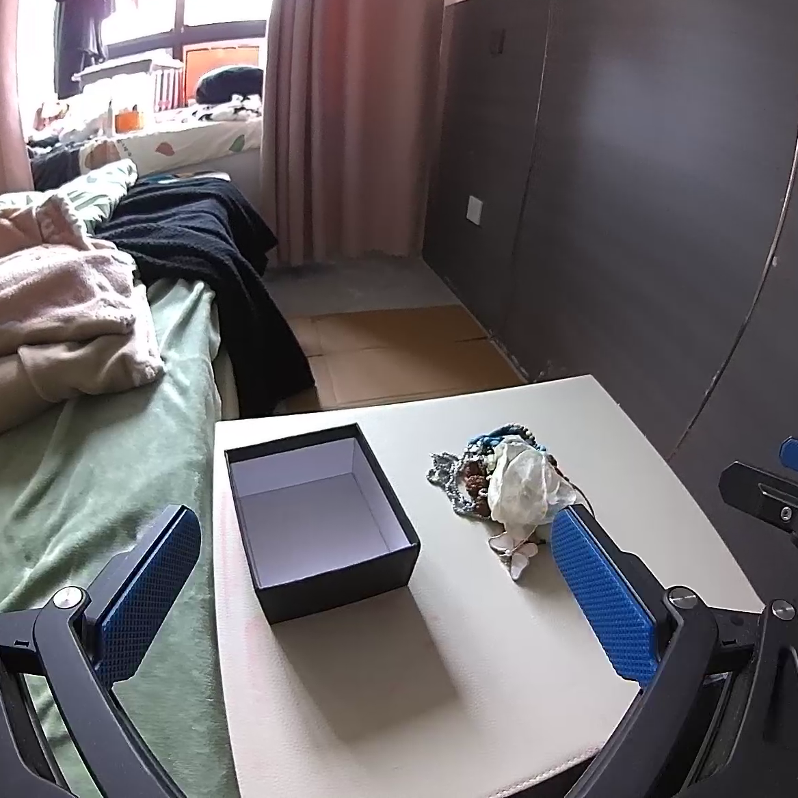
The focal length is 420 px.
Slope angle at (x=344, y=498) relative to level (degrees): 3
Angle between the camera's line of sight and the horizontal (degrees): 40
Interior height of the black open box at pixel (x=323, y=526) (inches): 2.2
